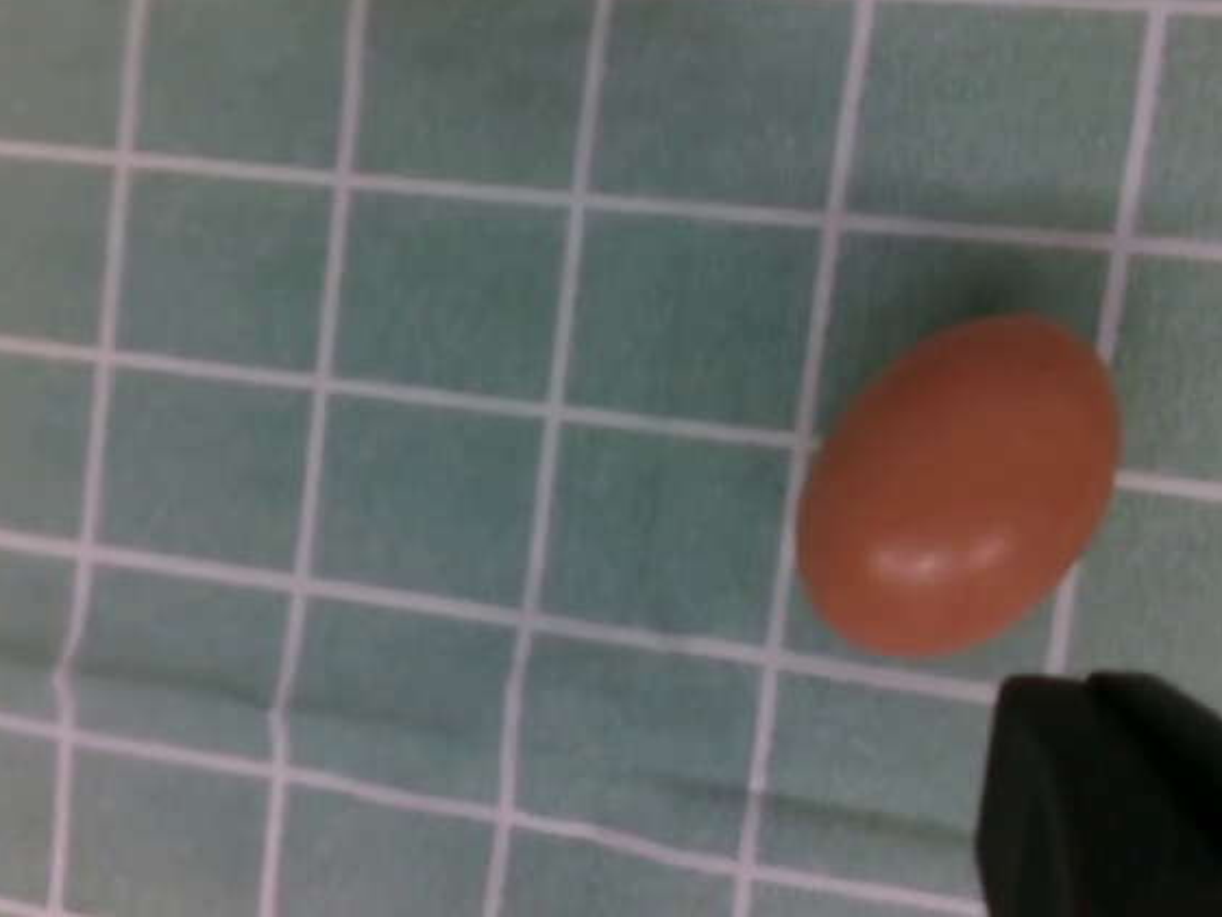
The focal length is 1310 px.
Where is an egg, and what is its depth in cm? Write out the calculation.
Position in the image: (959, 484)
Endpoints: (826, 621), (1094, 353)
Size in pixels = sqrt((1094 - 826)**2 + (621 - 353)**2) = 379 px
Real size ~ 6.5 cm
Depth = focal length * real size / size in pixels = 1310 * 6.5 / 379 = 22.5 cm
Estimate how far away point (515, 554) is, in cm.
27.7
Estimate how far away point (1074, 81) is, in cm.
24.5
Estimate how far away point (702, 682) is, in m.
0.27
